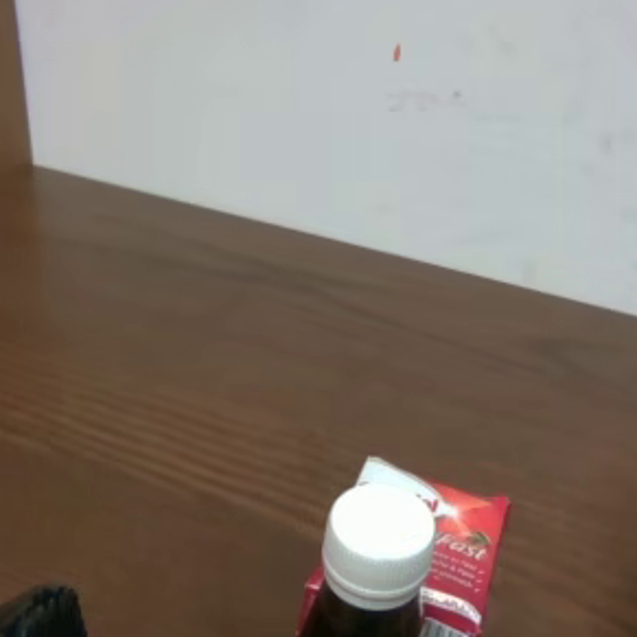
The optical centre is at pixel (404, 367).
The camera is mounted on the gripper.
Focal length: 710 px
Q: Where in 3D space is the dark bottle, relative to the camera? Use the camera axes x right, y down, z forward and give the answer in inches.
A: [-0.5, 2.9, 7.6]
